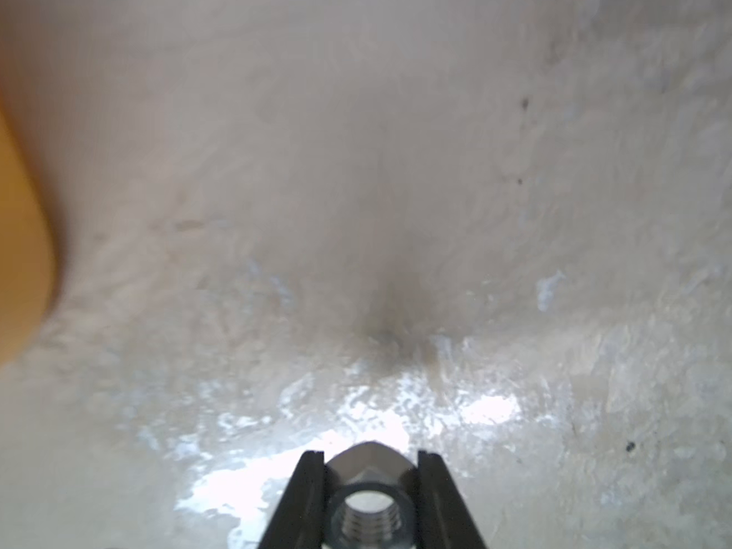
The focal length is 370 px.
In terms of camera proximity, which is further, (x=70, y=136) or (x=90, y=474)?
(x=90, y=474)

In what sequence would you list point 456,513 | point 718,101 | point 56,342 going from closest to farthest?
point 456,513 < point 718,101 < point 56,342

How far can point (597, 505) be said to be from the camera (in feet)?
0.447

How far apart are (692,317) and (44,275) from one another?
0.691 ft

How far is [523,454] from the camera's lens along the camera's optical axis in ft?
0.440

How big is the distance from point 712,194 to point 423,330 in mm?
99

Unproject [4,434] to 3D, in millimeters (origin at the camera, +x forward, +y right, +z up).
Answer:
(143, -135, -55)

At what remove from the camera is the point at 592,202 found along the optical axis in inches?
4.63

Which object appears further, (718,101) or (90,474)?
(90,474)

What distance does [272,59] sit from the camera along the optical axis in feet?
0.373

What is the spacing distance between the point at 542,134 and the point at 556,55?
0.022 metres

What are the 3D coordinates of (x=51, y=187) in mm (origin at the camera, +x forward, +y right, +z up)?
(124, -103, 27)

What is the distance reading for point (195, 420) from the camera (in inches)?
5.43

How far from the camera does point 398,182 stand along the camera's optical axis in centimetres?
11.9

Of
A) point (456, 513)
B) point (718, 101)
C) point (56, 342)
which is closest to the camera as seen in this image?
point (456, 513)

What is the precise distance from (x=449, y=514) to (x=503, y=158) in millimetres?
93

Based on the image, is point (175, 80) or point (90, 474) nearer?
point (175, 80)

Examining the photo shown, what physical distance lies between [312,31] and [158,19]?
0.047 m

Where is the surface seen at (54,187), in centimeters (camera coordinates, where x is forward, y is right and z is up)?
(12.4, -10.2, 2.7)

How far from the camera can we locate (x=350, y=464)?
0.084m

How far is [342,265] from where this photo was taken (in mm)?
125

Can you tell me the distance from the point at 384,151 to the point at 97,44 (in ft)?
0.306

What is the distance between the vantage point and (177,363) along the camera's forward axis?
0.440ft
